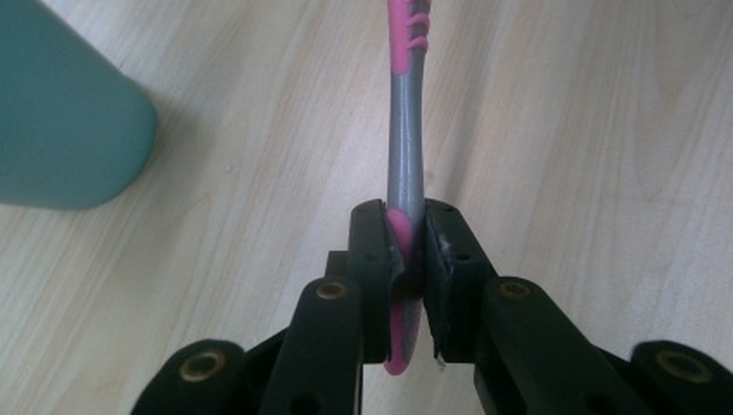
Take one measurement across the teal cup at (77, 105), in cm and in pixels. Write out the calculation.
Actual size: about 7.0 cm
Edges: (77, 35), (77, 208)
Size in pixels = 208 - 35 = 173 px
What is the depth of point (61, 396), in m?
0.15
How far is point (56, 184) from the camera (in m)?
0.14
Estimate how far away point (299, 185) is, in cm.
15.9
